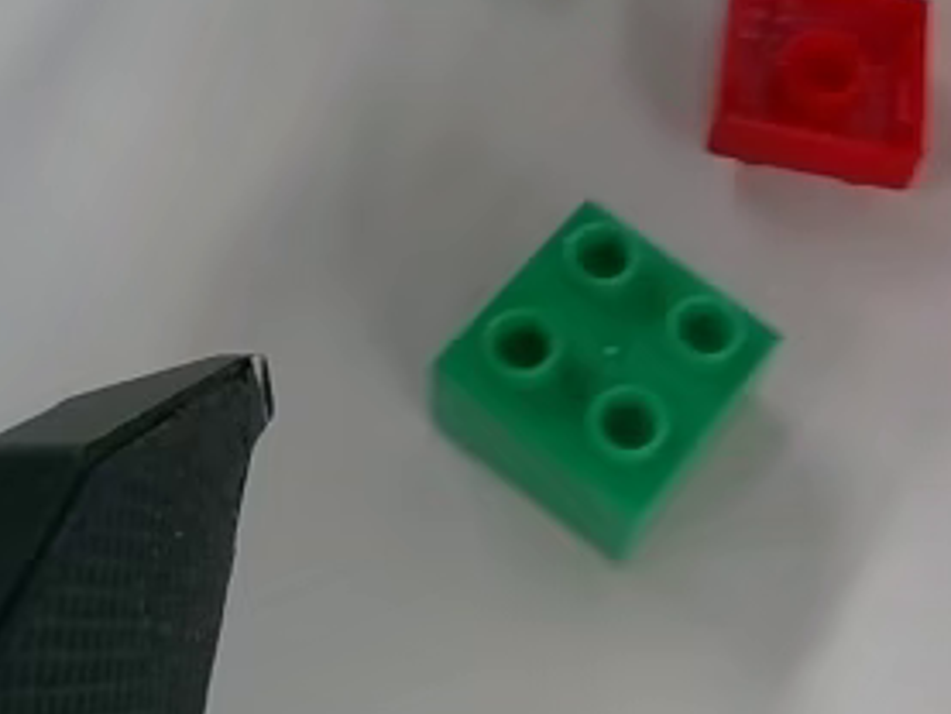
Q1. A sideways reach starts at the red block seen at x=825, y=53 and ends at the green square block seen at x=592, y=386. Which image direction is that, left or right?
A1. left

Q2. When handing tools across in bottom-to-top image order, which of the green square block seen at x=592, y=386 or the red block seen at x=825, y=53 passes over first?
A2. the green square block

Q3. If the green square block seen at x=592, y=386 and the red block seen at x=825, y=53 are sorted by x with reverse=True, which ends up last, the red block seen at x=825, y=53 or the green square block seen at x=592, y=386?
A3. the green square block

